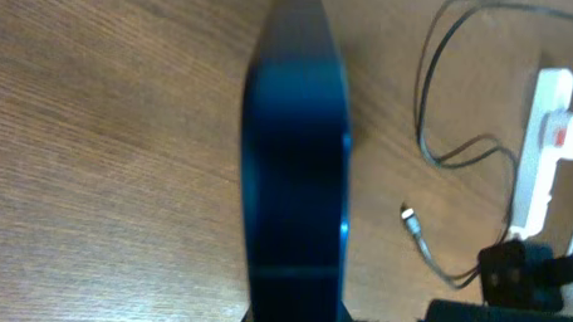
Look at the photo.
range the point at (x=122, y=20) to the point at (x=230, y=302) (centimetres) ... 17
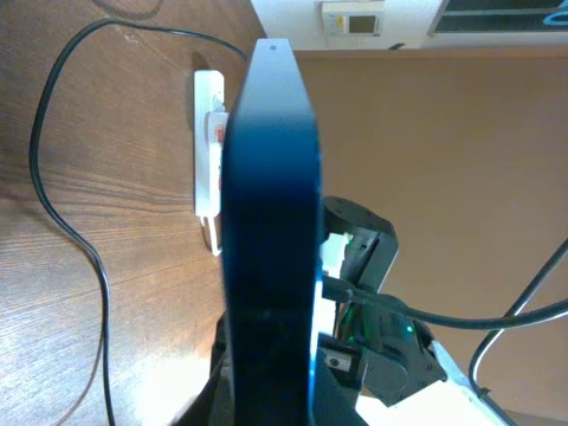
range the point at (x=75, y=273) to the point at (x=188, y=122) (centimetres) ... 26
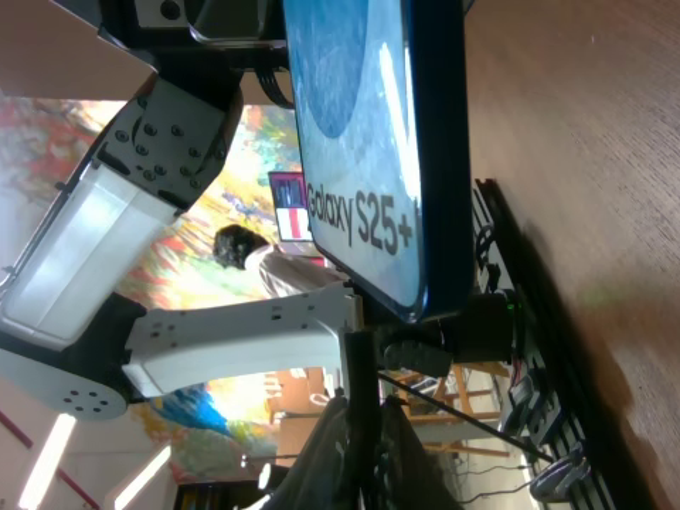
range the point at (x=539, y=367) to the point at (x=281, y=422) (centimetres) ... 366
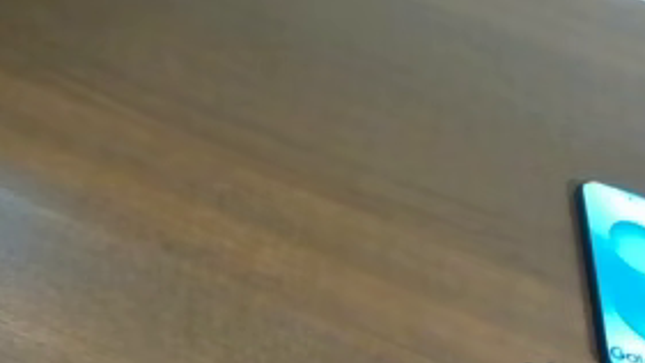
range the point at (x=581, y=295) to the point at (x=542, y=19) (centimetres) ... 31
